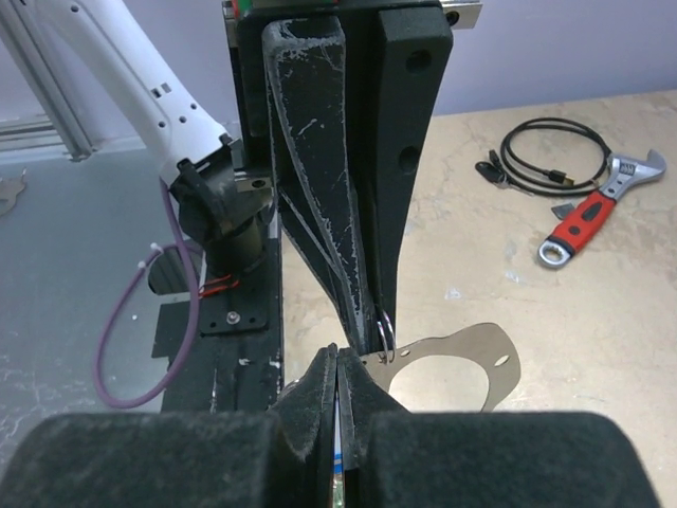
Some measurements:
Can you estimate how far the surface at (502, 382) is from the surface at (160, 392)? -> roughly 31.7 cm
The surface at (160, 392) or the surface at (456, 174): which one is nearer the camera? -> the surface at (160, 392)
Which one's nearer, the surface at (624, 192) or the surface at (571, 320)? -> the surface at (571, 320)
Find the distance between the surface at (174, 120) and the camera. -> roughly 40.4 cm
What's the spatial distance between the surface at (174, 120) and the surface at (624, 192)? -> roughly 52.1 cm
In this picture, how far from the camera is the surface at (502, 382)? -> roughly 41.3 cm
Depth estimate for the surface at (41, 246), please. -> roughly 57.5 cm
